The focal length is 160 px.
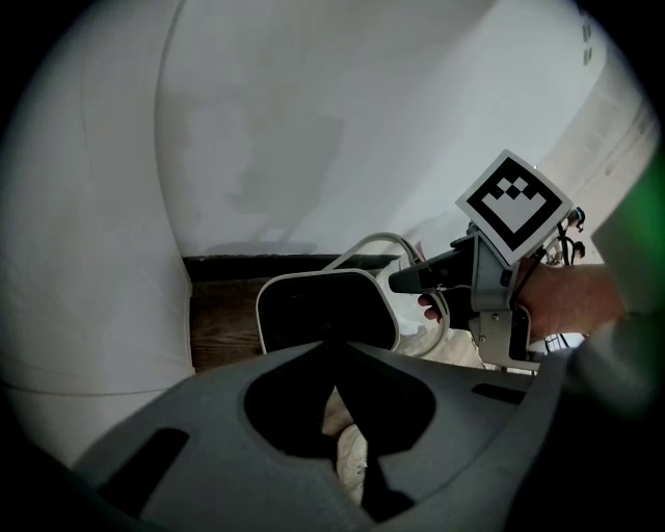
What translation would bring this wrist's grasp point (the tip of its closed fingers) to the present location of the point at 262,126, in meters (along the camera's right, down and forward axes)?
(-0.093, -0.226, 0.037)

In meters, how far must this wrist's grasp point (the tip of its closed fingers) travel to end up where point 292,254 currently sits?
0.323

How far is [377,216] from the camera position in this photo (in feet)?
1.269

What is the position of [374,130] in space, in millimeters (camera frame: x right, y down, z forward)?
(66, -209, 194)

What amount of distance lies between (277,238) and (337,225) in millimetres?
140

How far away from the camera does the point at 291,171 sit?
0.218m

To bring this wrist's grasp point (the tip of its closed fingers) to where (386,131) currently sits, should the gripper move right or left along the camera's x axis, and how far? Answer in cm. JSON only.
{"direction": "right", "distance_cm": 7.9}

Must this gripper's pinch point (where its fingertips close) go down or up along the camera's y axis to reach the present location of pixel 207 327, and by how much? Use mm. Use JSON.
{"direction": "down", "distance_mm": 94}

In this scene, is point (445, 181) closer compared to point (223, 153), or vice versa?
point (223, 153)

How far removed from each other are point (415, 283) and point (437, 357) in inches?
26.91

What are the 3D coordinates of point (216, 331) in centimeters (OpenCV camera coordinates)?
(-27.0, 15.7, 30.5)

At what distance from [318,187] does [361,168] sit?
0.274 feet

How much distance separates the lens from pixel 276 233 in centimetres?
32.0

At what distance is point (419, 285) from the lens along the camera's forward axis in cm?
15.2

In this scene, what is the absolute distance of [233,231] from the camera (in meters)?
0.270

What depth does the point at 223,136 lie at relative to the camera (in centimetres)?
13.8

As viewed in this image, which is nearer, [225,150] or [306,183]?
[225,150]

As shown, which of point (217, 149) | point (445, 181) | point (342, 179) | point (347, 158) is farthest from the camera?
point (445, 181)

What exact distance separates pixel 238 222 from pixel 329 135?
0.213 metres

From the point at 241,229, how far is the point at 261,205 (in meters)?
0.067

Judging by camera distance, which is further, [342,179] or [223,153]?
[342,179]

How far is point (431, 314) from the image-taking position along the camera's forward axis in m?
0.172

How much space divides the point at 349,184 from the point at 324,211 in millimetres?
75

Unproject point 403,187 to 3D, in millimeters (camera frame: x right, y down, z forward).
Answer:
(166, -179, 321)

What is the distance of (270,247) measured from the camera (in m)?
0.353

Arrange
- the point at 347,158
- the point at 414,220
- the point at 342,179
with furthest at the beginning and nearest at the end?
the point at 414,220 > the point at 342,179 > the point at 347,158

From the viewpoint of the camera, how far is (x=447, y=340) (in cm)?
63.8
